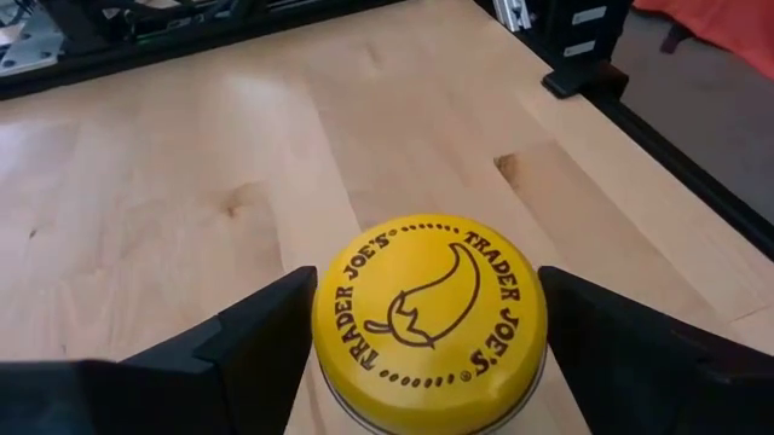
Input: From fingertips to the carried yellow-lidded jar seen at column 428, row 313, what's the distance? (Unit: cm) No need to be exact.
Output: 4 cm.
